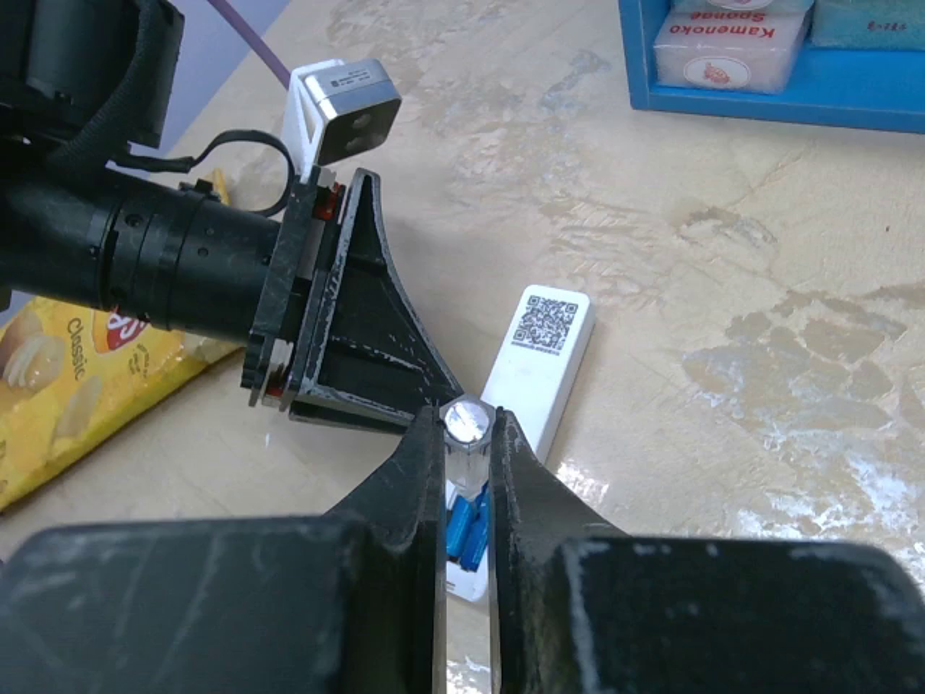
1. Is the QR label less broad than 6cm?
yes
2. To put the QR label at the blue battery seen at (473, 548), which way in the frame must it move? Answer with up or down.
down
